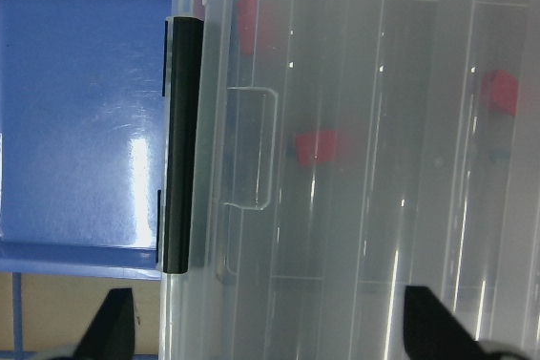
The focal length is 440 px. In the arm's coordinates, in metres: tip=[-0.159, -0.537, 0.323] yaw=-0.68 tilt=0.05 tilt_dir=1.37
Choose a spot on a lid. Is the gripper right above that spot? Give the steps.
Lid: at (61, 116)
Going straight down, the gripper lands at: (255, 166)
Offset right in the picture ≈ -0.209 m
Offset up in the picture ≈ 0.056 m
Picture right, in the arm's axes = (cos(yaw), sin(yaw)) = (cos(-0.68), sin(-0.68)) = (0.778, -0.629)
Picture up, in the arm's axes = (-sin(yaw), cos(yaw)) = (0.629, 0.778)
Move = offset right * picture right + offset up * picture up = -0.209 * (0.778, -0.629) + 0.056 * (0.629, 0.778) = (-0.127, 0.175) m
Goal = tip + move = (-0.159, -0.537) + (-0.127, 0.175) = (-0.286, -0.362) m
Distance to move = sqrt((-0.127)^2 + 0.175^2) = 0.216 m
Lined up (within 0.02 m)? 0.216 >= 0.02, so no
